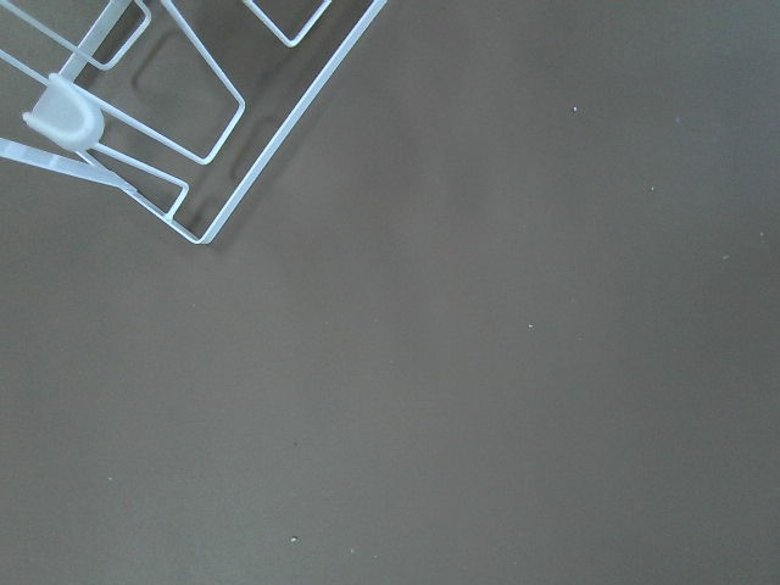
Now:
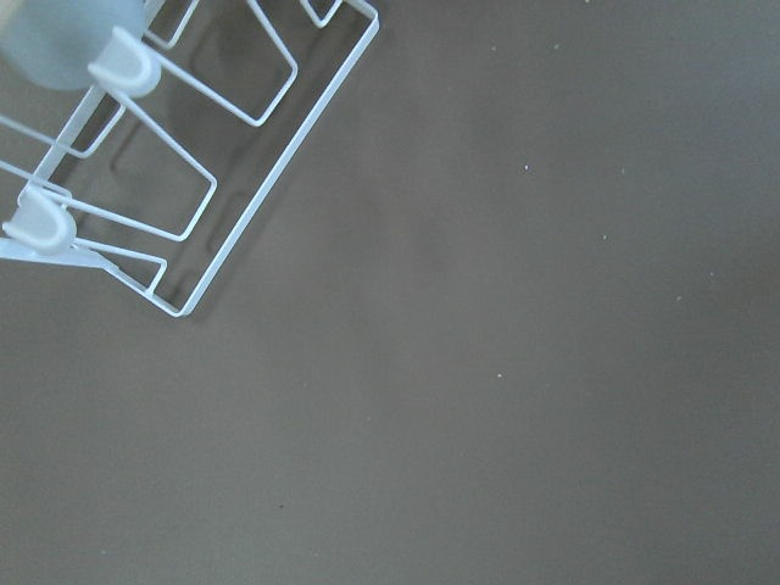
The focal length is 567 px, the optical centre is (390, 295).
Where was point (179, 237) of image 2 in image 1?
[203, 159]
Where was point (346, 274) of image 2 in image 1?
[377, 210]
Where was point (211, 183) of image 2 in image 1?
[239, 104]
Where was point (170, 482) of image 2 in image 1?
[180, 412]
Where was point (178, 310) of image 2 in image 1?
[198, 237]
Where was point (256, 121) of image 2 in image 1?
[290, 40]
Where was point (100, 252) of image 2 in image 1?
[118, 171]
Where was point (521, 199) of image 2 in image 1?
[567, 142]
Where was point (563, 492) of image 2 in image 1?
[585, 450]
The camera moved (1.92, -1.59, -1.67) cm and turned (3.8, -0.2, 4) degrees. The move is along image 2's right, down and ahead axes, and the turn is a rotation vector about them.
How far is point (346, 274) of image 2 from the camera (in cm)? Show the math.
In image 1: (377, 210)
Lens distortion: small
With the camera's turn undone = (377, 210) rotated by (-3.8, 0.2, -4) degrees = (375, 249)
Disparity in x = 375 − 346 = 29 px
Pixels from centre = 375 − 390 = -15 px
Depth = (focal length × move right − pixels from centre × move ahead) ÷ disparity = (567 × 1.92 − (-15) × (-1.67)) ÷ 29 = (1088.64 − 25.05) ÷ 29 = 1063.59 ÷ 29 = 36.7 cm
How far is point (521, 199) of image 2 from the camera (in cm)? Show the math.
In image 1: (567, 142)
Lens distortion: small
With the camera's turn undone = (567, 142) rotated by (-3.8, 0.2, -4) degrees = (557, 170)
Disparity in x = 557 − 521 = 36 px
Pixels from centre = 557 − 390 = 167 px
Depth = (focal length × move right − pixels from centre × move ahead) ÷ disparity = (567 × 1.92 − 167 × (-1.67)) ÷ 36 = (1088.64 − (-278.89)) ÷ 36 = 1367.53 ÷ 36 = 38.0 cm
